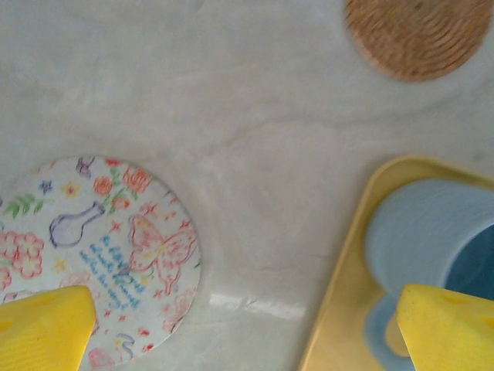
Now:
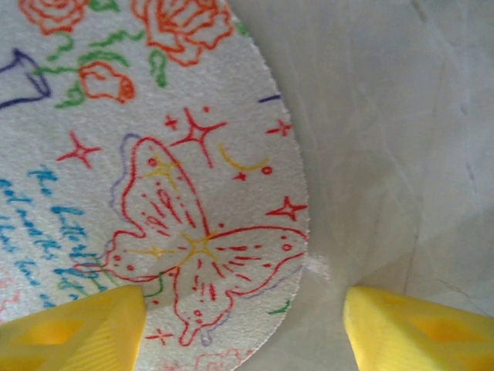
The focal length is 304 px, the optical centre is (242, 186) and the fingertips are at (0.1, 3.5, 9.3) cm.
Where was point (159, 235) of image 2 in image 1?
[147, 247]
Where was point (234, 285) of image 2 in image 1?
[178, 258]
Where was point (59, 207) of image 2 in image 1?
[112, 248]
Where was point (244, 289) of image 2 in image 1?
[182, 259]
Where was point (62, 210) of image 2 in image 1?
[113, 249]
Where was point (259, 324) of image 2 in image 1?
[192, 274]
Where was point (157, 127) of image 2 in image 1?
[138, 211]
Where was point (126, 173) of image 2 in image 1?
[131, 229]
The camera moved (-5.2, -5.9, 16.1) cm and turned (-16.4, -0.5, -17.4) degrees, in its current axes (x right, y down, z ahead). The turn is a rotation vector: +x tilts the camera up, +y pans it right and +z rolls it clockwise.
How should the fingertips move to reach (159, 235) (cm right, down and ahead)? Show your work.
Same point in image 1: (147, 247)
Lens distortion: small
Without the rotation = (147, 247) rotated by (16.4, 0.5, 17.4) degrees = (149, 130)
Parallax in y = 130 - 235 = -105 px
Pixels from centre = 130 - 186 = -56 px
Depth = (focal length * move down - pixels from centre * move ahead) / parallax = (304 * (-5.9) - (-56) * 16.1) / (-105) = (-1793.6 - (-901.6)) / (-105) = -892 / (-105) = 8.5 cm
Right of the camera = (x - centre x) * depth / focal length = (159 - 242) * 8.5 / 304 = -2.3 cm
Down from the camera = (y - centre y) * depth / focal length = (235 - 186) * 8.5 / 304 = 1.4 cm
From the fingertips = (right, down, depth) - fingertips = (-2.3, 1.4, 8.5) - (0.1, 3.5, 9.3) = (-2.4, -2.1, -0.8) cm
Would closing now pinch that exact spot? no
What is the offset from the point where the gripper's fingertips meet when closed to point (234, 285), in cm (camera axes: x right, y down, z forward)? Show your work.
Same point in image 1: (178, 258)
Lens distortion: small
Without the rotation = (178, 258) rotated by (16.4, 0.5, 17.4) degrees = (177, 149)
Parallax in y = 149 - 285 = -136 px
Pixels from centre = 149 - 186 = -37 px
Depth = (focal length * move down - pixels from centre * move ahead) / parallax = (304 * (-5.9) - (-37) * 16.1) / (-136) = (-1793.6 - (-595.7)) / (-136) = -1197.9 / (-136) = 8.8 cm
Right of the camera = (x - centre x) * depth / focal length = (234 - 242) * 8.8 / 304 = -0.2 cm
Down from the camera = (y - centre y) * depth / focal length = (285 - 186) * 8.8 / 304 = 2.9 cm
From the fingertips = (right, down, depth) - fingertips = (-0.2, 2.9, 8.8) - (0.1, 3.5, 9.3) = (-0.3, -0.6, -0.5) cm
Would closing now pinch that exact spot? yes
